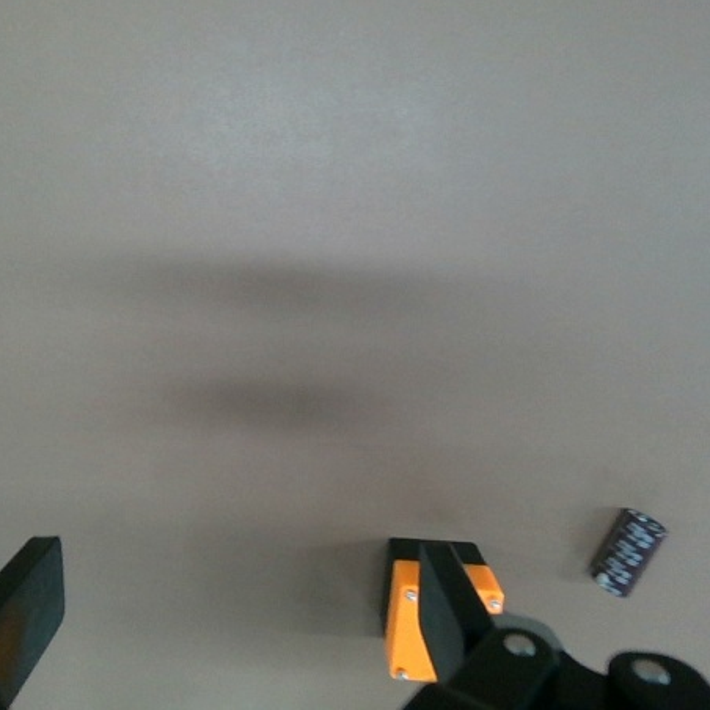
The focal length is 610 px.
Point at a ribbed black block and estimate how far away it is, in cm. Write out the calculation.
Position in the image: (625, 550)
Edge pixels: (602, 586), (647, 516)
Apparent span = sqrt((647 - 602)**2 + (586 - 516)**2) = 83 px
Actual span ~ 6.4 cm
Distance = focal length * actual span / apparent span = 610 * 6.4 / 83 = 47.0 cm
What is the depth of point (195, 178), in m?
0.422
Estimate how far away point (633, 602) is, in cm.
49.2
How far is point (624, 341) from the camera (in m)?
0.443
